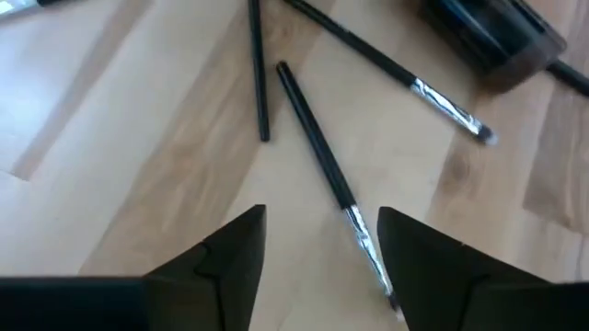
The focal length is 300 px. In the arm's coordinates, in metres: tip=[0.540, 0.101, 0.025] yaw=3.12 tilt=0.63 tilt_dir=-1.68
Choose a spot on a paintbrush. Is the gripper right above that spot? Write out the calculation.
Paintbrush: pixel (339, 186)
Going straight down, the gripper lands at: (312, 224)
Gap right in the picture ≈ 0.013 m
Gap up in the picture ≈ 0.018 m
Picture right, in the arm's axes = (cos(yaw), sin(yaw)) = (cos(3.12), sin(3.12)) = (-1.000, 0.022)
Picture up, in the arm's axes = (-sin(yaw), cos(yaw)) = (-0.022, -1.000)
Move = gap right × picture right + gap up × picture up = 0.013 × (-1.000, 0.022) + 0.018 × (-0.022, -1.000) = (-0.013, -0.018) m
Target = tip + move = (0.540, 0.101) + (-0.013, -0.018) = (0.527, 0.083) m
Distance to move = √((-0.013)² + (-0.018)²) = 0.022 m
Lined up (within 0.02 m)? 0.022 ≥ 0.02, so no
